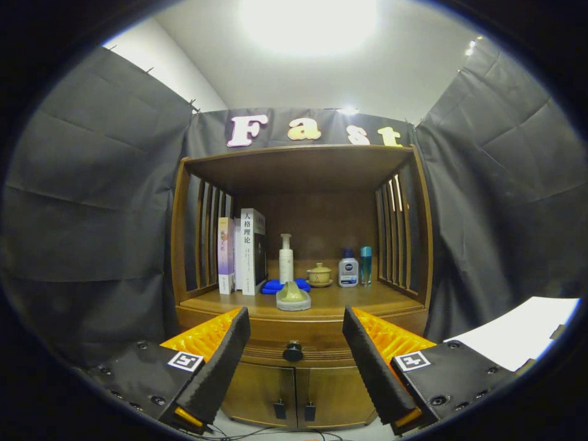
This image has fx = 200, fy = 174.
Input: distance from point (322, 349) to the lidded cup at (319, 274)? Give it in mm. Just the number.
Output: 292
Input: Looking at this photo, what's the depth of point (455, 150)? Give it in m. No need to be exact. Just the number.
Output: 0.93
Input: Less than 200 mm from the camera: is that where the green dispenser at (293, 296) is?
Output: no
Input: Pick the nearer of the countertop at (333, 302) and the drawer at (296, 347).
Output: drawer
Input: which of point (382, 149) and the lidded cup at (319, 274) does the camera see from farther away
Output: lidded cup at (319, 274)
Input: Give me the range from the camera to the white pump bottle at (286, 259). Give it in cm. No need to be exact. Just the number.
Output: 60
